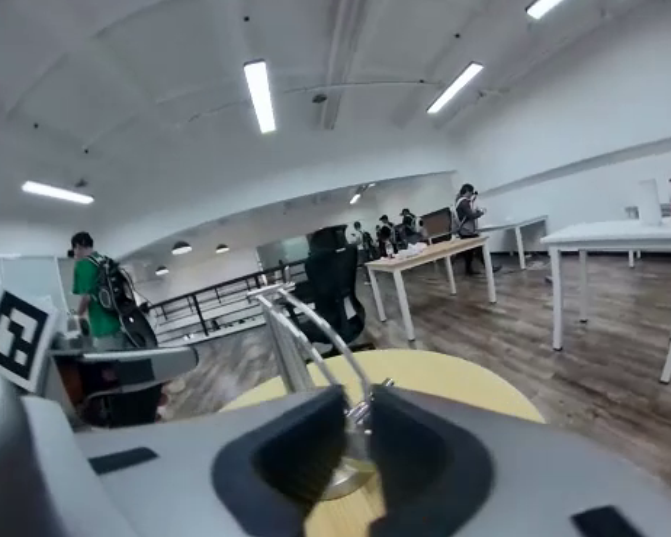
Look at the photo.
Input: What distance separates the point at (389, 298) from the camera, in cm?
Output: 340.6
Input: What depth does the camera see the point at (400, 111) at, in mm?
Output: 3649
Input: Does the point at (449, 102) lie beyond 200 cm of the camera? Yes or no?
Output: Yes
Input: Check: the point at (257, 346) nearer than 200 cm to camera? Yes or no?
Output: No
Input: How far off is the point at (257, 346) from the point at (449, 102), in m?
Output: 5.367
